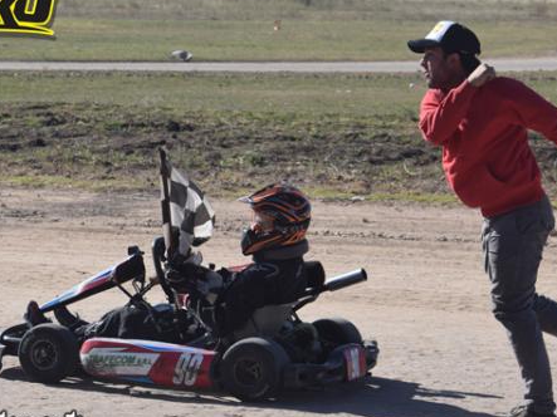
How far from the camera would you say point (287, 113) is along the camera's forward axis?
48.1 m

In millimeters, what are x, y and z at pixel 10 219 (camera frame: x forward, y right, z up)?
(29201, -2704, -108)

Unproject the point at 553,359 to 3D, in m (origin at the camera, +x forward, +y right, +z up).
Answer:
(17.47, 1.66, -0.91)

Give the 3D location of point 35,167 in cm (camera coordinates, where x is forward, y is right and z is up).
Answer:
(3726, -313, 53)

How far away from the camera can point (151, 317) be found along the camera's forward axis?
16261 mm

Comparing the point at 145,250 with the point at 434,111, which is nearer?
the point at 434,111

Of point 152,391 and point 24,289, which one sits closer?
point 152,391

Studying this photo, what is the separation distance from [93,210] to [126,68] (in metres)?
44.2

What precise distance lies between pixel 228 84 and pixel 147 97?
8378 millimetres

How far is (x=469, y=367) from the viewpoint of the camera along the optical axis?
17.2 metres

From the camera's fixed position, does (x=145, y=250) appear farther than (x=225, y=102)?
No

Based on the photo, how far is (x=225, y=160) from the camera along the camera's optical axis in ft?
124

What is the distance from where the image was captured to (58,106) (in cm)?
4863

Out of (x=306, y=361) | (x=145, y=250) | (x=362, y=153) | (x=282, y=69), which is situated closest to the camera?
(x=306, y=361)

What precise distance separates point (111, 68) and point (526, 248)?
60847 millimetres

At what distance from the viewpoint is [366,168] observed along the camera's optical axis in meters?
36.6

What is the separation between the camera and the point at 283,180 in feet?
115

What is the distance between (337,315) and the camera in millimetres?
20160

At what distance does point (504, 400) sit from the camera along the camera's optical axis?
15658 mm

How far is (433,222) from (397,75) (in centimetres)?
4330

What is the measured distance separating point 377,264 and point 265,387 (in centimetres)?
933

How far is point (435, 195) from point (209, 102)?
2302cm

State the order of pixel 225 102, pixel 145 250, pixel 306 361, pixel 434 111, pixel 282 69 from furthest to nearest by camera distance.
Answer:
pixel 282 69, pixel 225 102, pixel 145 250, pixel 306 361, pixel 434 111
